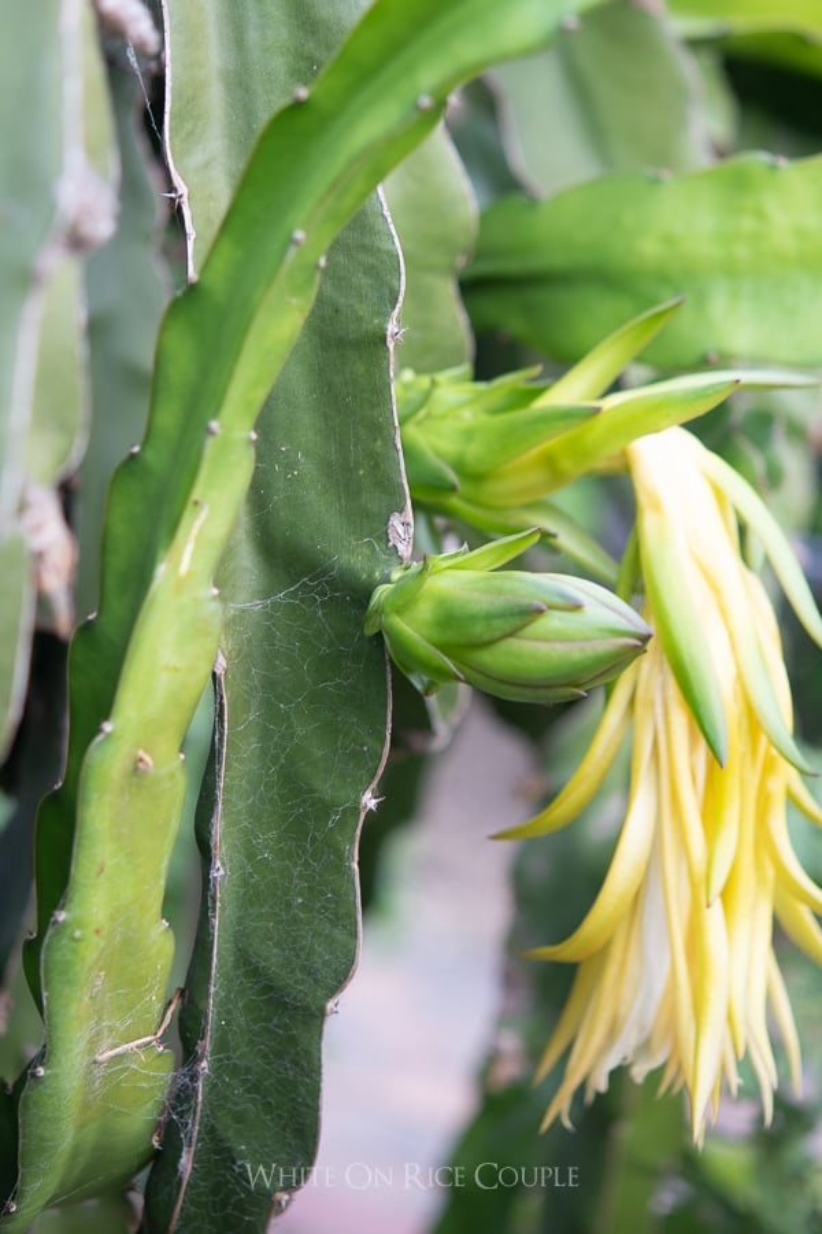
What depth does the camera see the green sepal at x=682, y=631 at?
49.6 centimeters, roughly.
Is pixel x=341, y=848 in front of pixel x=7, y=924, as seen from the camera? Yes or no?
Yes
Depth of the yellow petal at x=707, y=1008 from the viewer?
Its depth is about 49.4 centimeters.
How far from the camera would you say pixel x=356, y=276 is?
Roughly 52.5 centimeters from the viewpoint.
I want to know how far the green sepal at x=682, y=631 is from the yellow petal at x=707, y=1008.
approx 10.7 centimeters
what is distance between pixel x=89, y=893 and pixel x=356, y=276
roughly 20.0 centimeters
